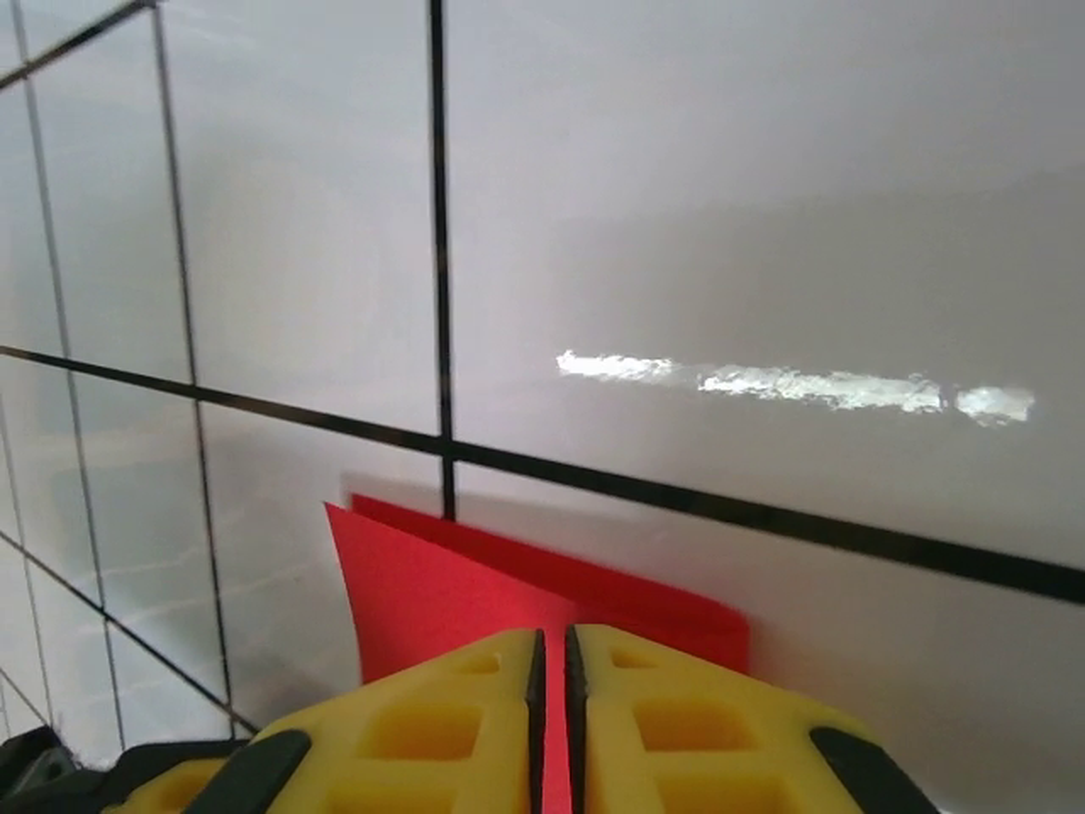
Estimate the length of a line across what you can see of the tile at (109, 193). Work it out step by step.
Physical size ≈ 9.5 cm
Edges: (91, 41), (132, 371)
Size in the image = √((132 − 91)² + (371 − 41)²) = 333 px
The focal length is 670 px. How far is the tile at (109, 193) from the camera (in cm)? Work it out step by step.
Depth = focal length × physical size / size in the image = 670 × 9.5 / 333 = 19.1 cm
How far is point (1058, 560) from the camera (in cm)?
7.0
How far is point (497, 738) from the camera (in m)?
0.062
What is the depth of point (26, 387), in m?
0.281
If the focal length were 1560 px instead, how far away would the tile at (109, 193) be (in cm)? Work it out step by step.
Depth = focal length × physical size / size in the image = 1560 × 9.5 / 333 = 44.5 cm
